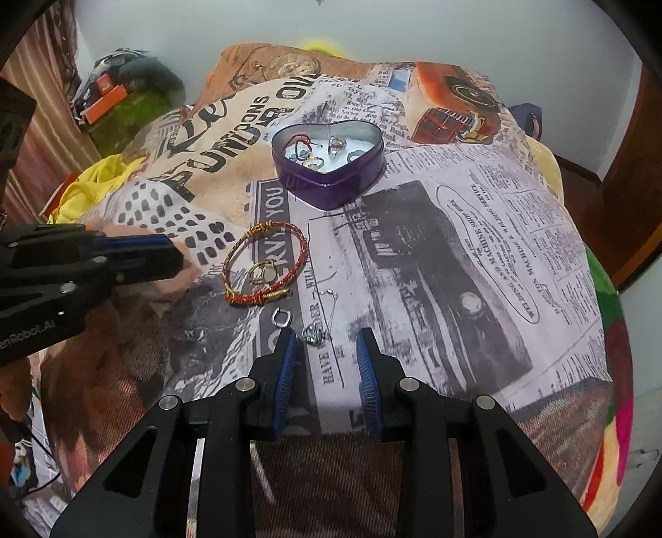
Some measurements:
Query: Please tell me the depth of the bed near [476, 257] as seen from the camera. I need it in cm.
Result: 14.5
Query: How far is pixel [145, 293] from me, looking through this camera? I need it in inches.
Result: 4.9
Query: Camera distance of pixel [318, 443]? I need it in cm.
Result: 9.1
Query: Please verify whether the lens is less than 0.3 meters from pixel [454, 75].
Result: No
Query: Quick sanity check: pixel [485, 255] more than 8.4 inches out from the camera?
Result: No
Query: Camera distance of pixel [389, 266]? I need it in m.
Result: 0.147
